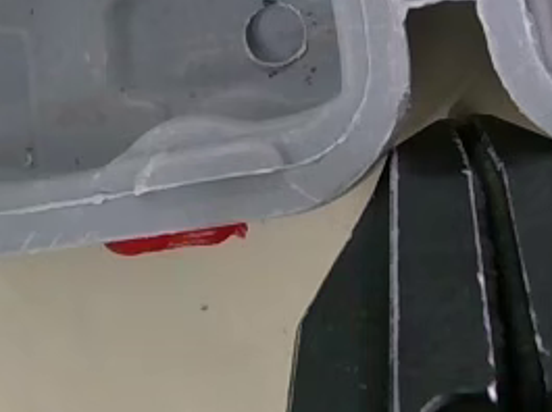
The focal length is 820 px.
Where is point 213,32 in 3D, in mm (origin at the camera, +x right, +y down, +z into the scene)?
(-8, -23, 107)

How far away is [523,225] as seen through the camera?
0.237 feet

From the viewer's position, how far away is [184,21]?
0.352 ft

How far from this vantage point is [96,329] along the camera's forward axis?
0.12 m

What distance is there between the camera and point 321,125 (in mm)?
80

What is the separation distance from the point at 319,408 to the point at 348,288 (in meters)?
0.01

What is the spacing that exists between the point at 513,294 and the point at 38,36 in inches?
2.98

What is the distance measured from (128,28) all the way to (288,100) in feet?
0.08

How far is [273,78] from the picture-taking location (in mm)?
105

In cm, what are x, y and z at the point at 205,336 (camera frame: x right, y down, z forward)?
(-0.9, 1.7, 11.7)

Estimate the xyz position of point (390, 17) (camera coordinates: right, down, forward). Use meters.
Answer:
(0.011, -0.018, 0.078)

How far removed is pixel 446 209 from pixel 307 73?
0.111 feet

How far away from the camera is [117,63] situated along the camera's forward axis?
4.29 inches

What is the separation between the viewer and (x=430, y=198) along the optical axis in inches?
3.09

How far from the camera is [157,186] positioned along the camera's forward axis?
3.38 inches

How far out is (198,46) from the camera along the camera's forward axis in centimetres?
10.7
